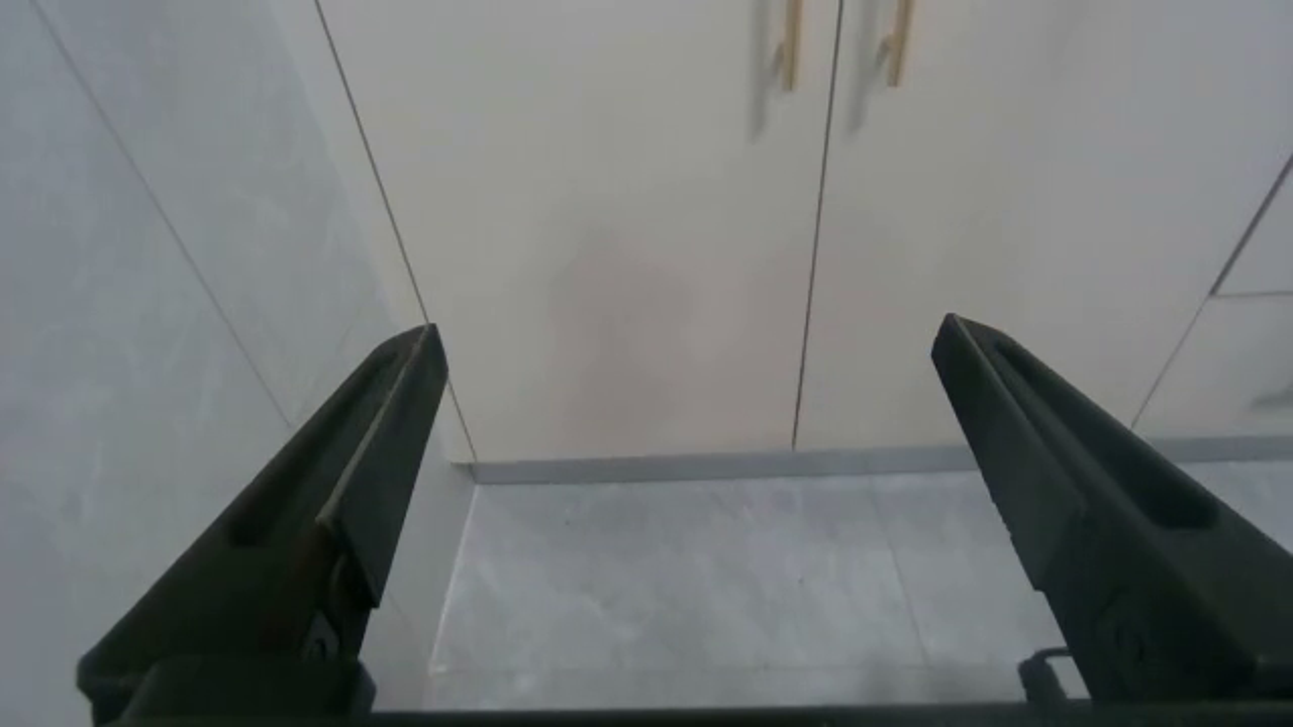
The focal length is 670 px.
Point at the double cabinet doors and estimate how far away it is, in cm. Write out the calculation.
Position in the image: (607, 241)
Opposite edges: (399, 230), (1241, 230)
Apparent span = 1241 - 399 = 842 px
Physical span ≈ 77.0 cm
Depth = focal length × physical span / apparent span = 670 × 77.0 / 842 = 61.3 cm
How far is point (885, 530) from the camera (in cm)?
81.4
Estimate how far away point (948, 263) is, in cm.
62.6
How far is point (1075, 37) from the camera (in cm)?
49.5
